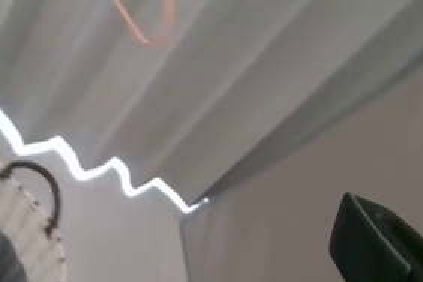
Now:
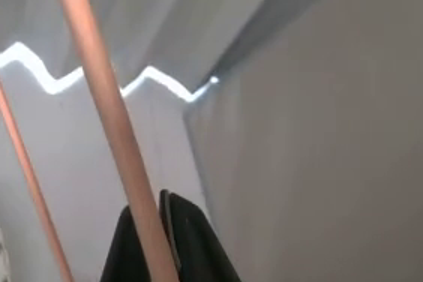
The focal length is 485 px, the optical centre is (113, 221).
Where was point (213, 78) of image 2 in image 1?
[206, 199]
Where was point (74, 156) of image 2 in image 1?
[87, 234]
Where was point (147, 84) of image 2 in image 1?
[153, 192]
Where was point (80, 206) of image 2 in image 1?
[86, 274]
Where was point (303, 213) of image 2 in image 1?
out of view
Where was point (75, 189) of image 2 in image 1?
[84, 260]
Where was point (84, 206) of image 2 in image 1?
[89, 275]
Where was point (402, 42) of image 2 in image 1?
[356, 189]
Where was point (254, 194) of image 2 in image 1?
out of view
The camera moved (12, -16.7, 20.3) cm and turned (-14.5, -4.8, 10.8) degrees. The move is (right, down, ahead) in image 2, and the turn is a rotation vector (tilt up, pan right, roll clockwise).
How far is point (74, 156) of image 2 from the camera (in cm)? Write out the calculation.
Same point in image 1: (87, 234)
Lens distortion: small
Corrected for the turn = (87, 234) rotated by (14.5, 4.8, -10.8) degrees = (119, 111)
Parallax in x = 119 - 74 = 45 px
Pixels from centre = 119 - 113 = 6 px
Depth = (focal length · move right - pixels from centre · move ahead) / parallax = (485 · 12 - 6 · 20.3) / 45 = (5820 - 121.8) / 45 = 5698.2 / 45 = 126.6 cm
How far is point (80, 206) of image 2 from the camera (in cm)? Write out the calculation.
Same point in image 1: (86, 274)
Lens distortion: small
Corrected for the turn = (86, 274) rotated by (14.5, 4.8, -10.8) degrees = (125, 152)
Parallax in y = 152 - 206 = -54 px
Pixels from centre = 152 - 221 = -69 px
Depth = (focal length · move down - pixels from centre · move ahead) / parallax = (485 · (-16.7) - (-69) · 20.3) / (-54) = (-8099.5 - (-1400.7)) / (-54) = -6698.8 / (-54) = 124.1 cm
